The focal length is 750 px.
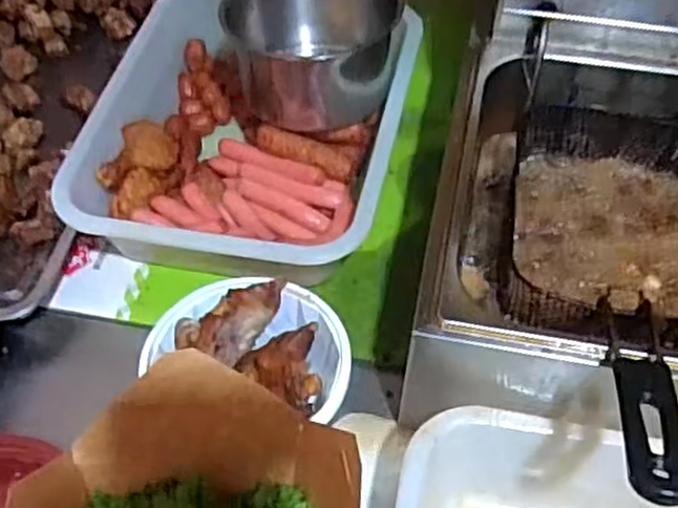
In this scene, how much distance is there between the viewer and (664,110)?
718 mm

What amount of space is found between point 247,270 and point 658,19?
1.410 ft

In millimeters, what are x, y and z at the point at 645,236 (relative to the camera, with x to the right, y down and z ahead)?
(267, -12, 668)

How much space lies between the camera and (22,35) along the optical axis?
950 millimetres

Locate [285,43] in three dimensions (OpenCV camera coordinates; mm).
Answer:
(-54, -206, 797)

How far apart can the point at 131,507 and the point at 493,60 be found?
49.5 centimetres

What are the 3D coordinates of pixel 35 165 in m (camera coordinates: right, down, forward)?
(-0.322, -0.089, 0.814)

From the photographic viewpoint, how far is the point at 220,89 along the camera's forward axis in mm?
897

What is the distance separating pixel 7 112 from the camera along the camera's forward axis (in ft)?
2.846

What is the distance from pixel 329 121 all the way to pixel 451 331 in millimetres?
319

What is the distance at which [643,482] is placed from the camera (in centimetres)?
39.2

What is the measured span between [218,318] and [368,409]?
0.157m

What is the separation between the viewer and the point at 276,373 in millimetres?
581

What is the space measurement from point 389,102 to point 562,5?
0.174 m

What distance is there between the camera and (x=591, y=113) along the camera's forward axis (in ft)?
2.396

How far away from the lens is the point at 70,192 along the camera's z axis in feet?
2.277

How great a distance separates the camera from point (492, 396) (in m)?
0.581

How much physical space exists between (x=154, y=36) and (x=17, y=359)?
1.242 feet
